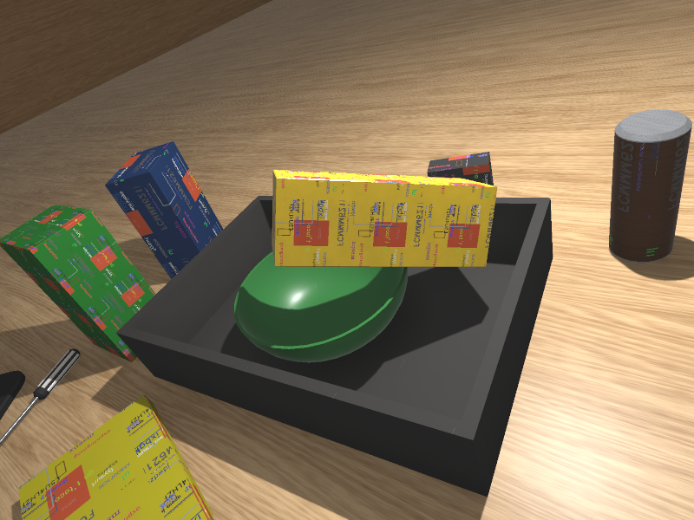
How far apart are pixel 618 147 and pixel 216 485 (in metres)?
0.446

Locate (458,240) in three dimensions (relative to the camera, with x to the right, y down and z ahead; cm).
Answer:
(9.7, -1.7, 39.1)

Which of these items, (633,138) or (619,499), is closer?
(619,499)

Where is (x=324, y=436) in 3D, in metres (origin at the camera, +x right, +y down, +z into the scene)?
(-0.020, 0.151, 0.385)

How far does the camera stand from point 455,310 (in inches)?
17.78

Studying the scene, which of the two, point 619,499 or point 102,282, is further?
point 102,282

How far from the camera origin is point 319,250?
370mm

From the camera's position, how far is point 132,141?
141.8 cm

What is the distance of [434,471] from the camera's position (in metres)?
0.325

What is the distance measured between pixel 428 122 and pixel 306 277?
0.460 meters

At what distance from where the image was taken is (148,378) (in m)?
0.517

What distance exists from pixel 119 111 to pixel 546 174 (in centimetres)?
186.5

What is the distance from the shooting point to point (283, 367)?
1.518 feet

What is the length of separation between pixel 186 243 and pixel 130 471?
12.16 inches

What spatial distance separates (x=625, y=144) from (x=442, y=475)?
301 millimetres

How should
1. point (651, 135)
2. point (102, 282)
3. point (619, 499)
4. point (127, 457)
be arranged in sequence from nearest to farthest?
point (619, 499) → point (651, 135) → point (127, 457) → point (102, 282)

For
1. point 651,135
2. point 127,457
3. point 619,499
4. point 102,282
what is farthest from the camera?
point 102,282

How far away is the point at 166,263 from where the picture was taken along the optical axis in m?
0.646

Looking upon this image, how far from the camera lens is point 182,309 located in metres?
0.529

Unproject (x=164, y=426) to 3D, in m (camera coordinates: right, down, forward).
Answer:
(-0.180, 0.165, 0.444)

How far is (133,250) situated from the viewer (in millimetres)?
794

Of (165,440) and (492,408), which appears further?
(165,440)

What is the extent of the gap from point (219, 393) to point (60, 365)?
262 millimetres
